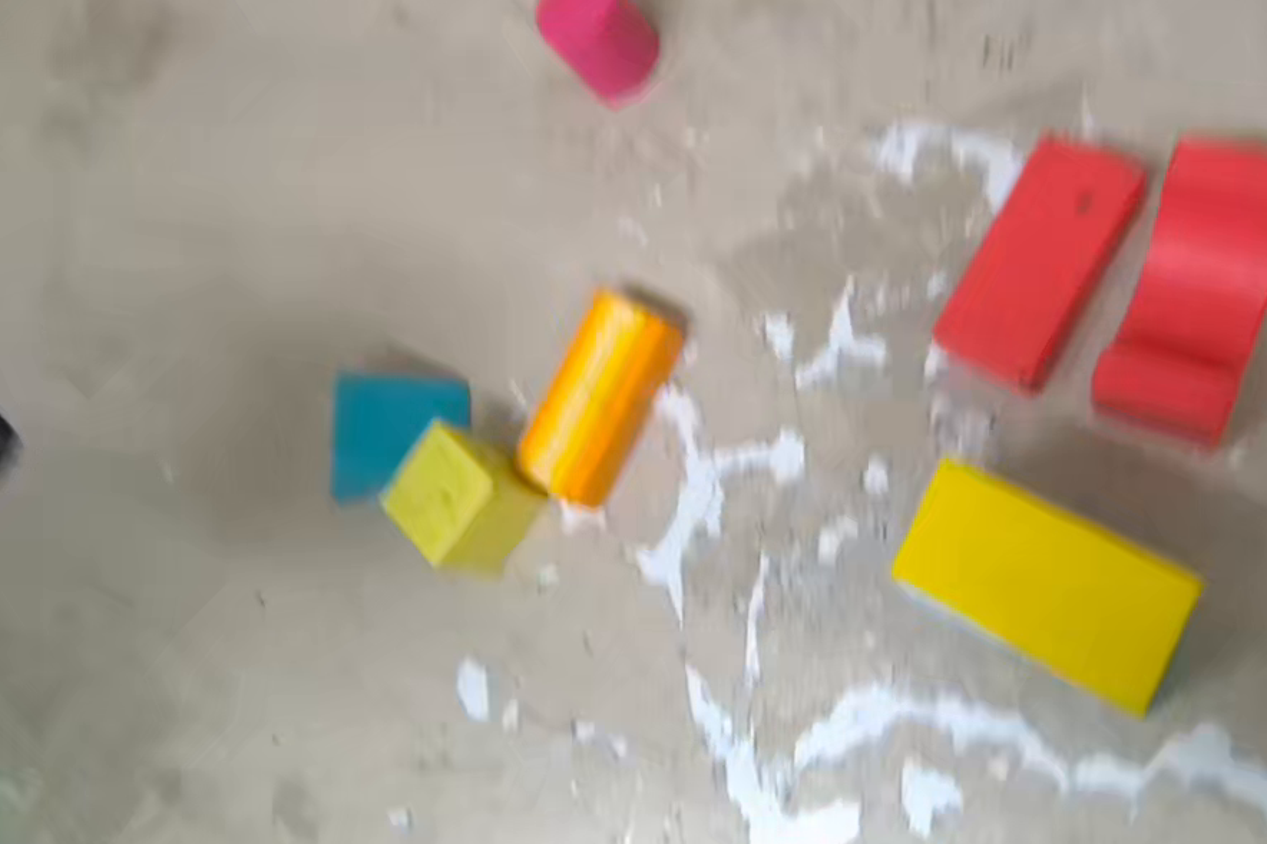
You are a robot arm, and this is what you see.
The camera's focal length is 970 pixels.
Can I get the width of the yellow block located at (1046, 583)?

2.9 centimeters.

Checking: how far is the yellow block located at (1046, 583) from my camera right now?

19.9 centimeters.

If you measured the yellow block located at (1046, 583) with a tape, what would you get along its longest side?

5.7 centimeters.

